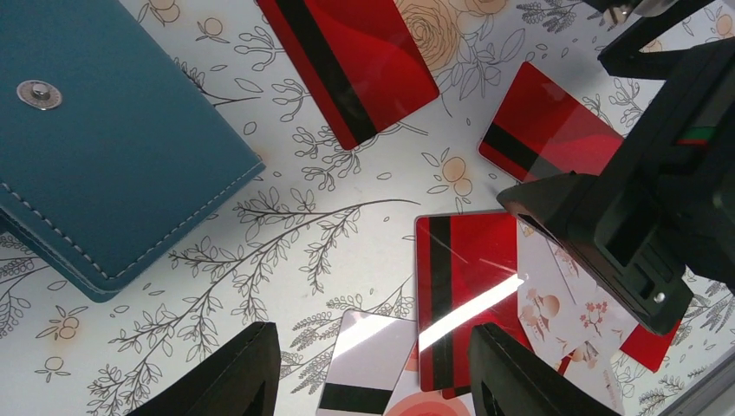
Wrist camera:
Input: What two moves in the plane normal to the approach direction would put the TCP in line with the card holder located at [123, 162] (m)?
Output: Left by 0.075 metres / up by 0.037 metres.
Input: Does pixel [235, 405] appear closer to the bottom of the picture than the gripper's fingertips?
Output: Yes.
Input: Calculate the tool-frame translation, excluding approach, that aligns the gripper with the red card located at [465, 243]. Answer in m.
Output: Right by 0.044 metres / down by 0.022 metres.
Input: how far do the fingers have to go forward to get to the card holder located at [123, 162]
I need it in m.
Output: 0.032 metres.
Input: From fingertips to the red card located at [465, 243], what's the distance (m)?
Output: 0.102 metres.
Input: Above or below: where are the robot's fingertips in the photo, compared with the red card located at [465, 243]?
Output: Below.
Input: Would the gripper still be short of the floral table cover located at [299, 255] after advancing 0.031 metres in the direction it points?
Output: Yes.
